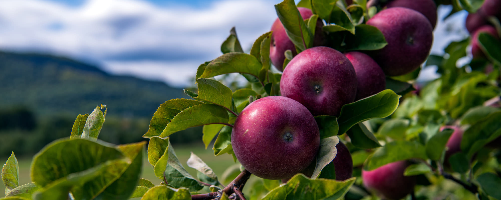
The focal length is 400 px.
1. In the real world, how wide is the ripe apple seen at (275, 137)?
7.1 centimeters
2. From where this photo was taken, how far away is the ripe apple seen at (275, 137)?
33.8 centimeters
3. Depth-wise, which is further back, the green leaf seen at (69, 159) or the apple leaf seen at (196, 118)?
The apple leaf
